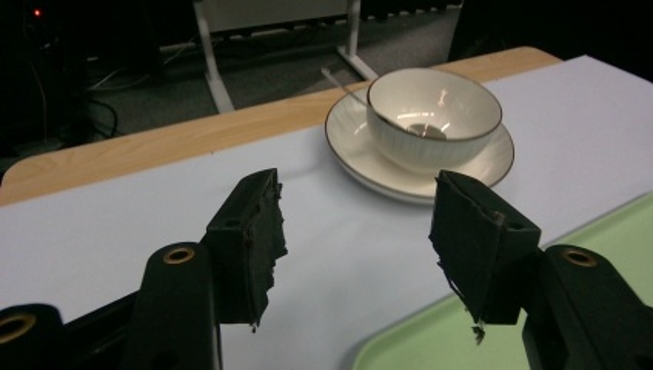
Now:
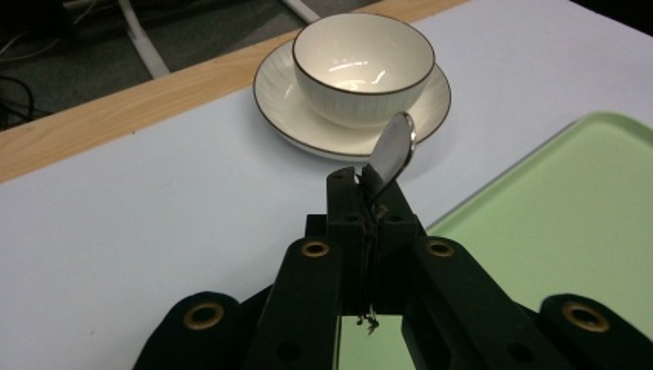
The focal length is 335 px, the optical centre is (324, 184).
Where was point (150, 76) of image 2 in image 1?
[217, 112]
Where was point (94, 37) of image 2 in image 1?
[176, 76]
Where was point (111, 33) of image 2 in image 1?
[191, 74]
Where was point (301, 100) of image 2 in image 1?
[368, 141]
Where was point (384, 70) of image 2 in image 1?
[449, 122]
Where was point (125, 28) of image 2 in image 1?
[204, 71]
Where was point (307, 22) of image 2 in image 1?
[365, 78]
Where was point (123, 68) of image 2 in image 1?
[196, 104]
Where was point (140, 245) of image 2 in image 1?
hidden
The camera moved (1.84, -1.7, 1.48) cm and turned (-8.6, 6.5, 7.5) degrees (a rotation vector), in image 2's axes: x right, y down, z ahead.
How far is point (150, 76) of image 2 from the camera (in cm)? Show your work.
In image 1: (217, 112)
Lens distortion: small
With the camera's turn undone = (217, 112) rotated by (8.6, -6.5, -7.5) degrees = (155, 71)
Disparity in x = 155 - 150 = 5 px, too small to triangulate
Depth ≈ 134.6 cm
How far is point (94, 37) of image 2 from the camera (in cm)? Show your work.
In image 1: (176, 76)
Lens distortion: small
With the camera's turn undone = (176, 76) rotated by (8.6, -6.5, -7.5) degrees = (99, 34)
Disparity in x = 99 - 94 = 5 px, too small to triangulate
Depth ≈ 149.6 cm
